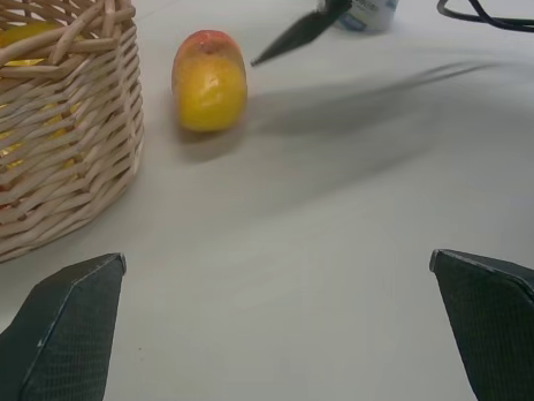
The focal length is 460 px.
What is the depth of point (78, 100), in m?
0.197
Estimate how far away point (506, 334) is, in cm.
7.5
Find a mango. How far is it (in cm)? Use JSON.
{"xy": [208, 70], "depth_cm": 29.4}
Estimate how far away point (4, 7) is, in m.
0.314
